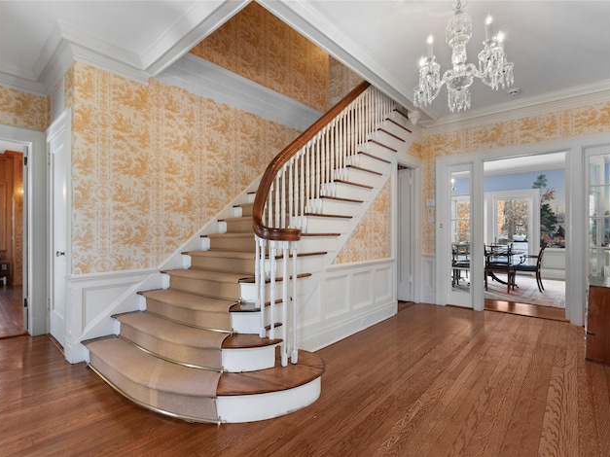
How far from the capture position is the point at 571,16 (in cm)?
275

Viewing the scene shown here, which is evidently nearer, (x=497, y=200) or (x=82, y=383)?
(x=82, y=383)

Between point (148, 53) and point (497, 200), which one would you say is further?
point (497, 200)

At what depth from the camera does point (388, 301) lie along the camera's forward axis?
4.47 m

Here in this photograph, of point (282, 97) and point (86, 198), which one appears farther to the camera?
point (282, 97)

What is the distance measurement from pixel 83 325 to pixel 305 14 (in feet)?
11.1

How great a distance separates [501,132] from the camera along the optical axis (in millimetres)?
4751

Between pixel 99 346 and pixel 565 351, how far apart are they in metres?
4.41

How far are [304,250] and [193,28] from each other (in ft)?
7.11

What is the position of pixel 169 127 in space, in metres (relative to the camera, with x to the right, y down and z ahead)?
(-1.51, -1.13, 3.59)

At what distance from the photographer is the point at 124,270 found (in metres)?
3.23

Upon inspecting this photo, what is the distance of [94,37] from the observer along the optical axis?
291cm

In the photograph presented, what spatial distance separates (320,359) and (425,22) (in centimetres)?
305

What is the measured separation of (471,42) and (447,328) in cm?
318

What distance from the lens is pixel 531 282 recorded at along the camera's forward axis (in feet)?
25.7

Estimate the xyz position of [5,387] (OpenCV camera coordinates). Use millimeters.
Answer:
(-2278, 1210, 2432)

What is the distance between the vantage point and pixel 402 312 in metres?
4.75

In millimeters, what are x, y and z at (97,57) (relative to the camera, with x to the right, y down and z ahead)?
(-1950, -1606, 3011)

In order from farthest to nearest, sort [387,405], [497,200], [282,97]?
[497,200]
[282,97]
[387,405]

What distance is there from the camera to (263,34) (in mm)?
4730

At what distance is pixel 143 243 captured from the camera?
133 inches

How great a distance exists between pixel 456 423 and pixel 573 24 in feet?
11.4

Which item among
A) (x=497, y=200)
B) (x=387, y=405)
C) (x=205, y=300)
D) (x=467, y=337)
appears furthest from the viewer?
(x=497, y=200)
